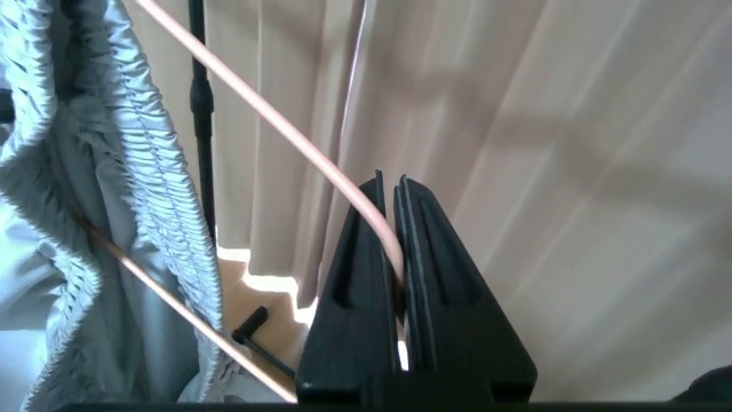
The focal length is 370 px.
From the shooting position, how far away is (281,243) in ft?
3.290

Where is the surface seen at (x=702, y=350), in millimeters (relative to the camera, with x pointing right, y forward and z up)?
(597, 647, -258)

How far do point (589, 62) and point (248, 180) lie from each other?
0.733m

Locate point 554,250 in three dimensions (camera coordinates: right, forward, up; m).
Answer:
(0.342, 0.667, -0.082)

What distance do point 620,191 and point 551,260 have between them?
0.179 meters

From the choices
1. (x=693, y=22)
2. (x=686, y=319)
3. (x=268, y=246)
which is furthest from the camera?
(x=268, y=246)

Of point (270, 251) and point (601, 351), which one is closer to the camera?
point (601, 351)

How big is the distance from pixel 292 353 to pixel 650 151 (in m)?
0.922

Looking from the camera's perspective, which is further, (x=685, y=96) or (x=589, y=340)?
(x=589, y=340)

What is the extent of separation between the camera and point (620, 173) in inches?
21.32

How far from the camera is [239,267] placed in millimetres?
1175

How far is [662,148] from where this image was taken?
1.634ft

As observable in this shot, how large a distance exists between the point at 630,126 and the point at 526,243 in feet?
0.858

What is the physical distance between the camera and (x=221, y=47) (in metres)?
0.706

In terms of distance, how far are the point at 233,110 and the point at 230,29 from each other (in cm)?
17.9

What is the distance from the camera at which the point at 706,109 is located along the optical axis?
452 millimetres

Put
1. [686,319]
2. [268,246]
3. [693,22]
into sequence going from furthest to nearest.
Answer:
1. [268,246]
2. [686,319]
3. [693,22]

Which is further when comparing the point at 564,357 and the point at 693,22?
the point at 564,357

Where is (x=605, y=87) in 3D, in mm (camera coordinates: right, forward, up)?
(320, 489, 156)

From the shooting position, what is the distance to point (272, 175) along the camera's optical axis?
33.63 inches

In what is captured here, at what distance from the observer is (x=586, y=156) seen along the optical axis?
0.550 meters

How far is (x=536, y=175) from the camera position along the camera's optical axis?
601 millimetres

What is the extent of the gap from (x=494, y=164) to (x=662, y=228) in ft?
0.862
